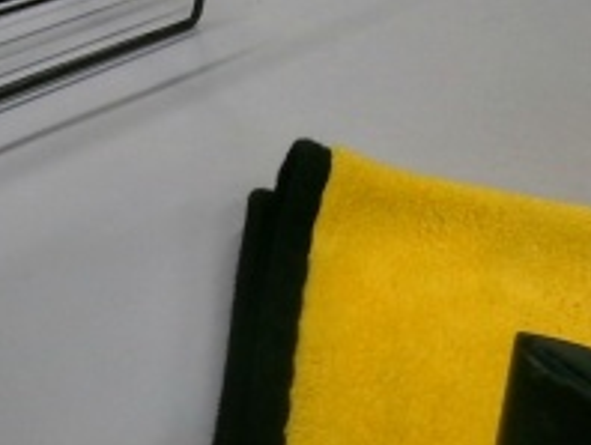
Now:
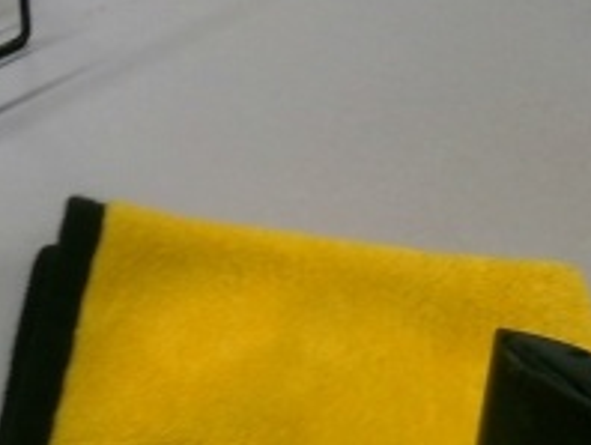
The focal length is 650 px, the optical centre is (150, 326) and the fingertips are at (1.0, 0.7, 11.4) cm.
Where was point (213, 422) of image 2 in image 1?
[434, 344]
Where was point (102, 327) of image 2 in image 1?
[328, 256]
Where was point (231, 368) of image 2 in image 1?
[441, 301]
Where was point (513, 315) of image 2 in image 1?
out of view
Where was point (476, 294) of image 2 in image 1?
out of view
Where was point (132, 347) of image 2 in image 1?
[351, 277]
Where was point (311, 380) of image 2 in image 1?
[515, 317]
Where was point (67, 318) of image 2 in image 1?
[303, 243]
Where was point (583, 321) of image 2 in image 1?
out of view
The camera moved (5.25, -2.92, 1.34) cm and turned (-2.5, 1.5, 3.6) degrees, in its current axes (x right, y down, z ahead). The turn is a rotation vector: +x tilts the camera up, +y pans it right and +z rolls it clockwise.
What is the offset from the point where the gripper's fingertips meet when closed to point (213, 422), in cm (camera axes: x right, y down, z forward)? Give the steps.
In image 1: (434, 344)
Lens distortion: small
With the camera's turn undone = (434, 344) rotated by (2.5, -1.5, -3.6) degrees = (414, 298)
Shift in x = 414 - 213 = 201 px
Pixels from centre = 414 - 150 = 264 px
Depth = (focal length * move right - pixels from centre * move ahead) / shift = (650 * 5.25 - 264 * 1.34) / 201 = (3412.5 - 353.76) / 201 = 3058.74 / 201 = 15.2 cm
Right of the camera = (x - centre x) * depth / focal length = (213 - 150) * 15.2 / 650 = 1.5 cm
Down from the camera = (y - centre y) * depth / focal length = (422 - 326) * 15.2 / 650 = 2.2 cm
From the fingertips = (right, down, depth) - fingertips = (1.5, 2.2, 15.2) - (1.0, 0.7, 11.4) = (0.5, 1.5, 3.8) cm
Would the fingertips close on that exact spot? no
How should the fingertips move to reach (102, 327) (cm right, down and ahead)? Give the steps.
In image 1: (328, 256)
Lens distortion: small
With the camera's turn undone = (328, 256) rotated by (2.5, -1.5, -3.6) degrees = (305, 217)
Shift in x = 305 - 102 = 203 px
Pixels from centre = 305 - 150 = 155 px
Depth = (focal length * move right - pixels from centre * move ahead) / shift = (650 * 5.25 - 155 * 1.34) / 203 = (3412.5 - 207.7) / 203 = 3204.8 / 203 = 15.8 cm
Right of the camera = (x - centre x) * depth / focal length = (102 - 150) * 15.8 / 650 = -1.2 cm
Down from the camera = (y - centre y) * depth / focal length = (327 - 326) * 15.8 / 650 = 0.0 cm
From the fingertips = (right, down, depth) - fingertips = (-1.2, 0.0, 15.8) - (1.0, 0.7, 11.4) = (-2.2, -0.7, 4.4) cm
Would the fingertips close on that exact spot? no
